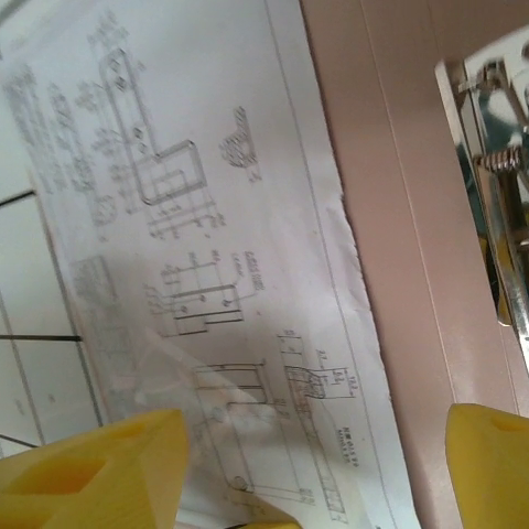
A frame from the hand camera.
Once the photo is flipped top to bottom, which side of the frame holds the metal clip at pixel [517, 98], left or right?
right
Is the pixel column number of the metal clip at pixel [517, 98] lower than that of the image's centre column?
no
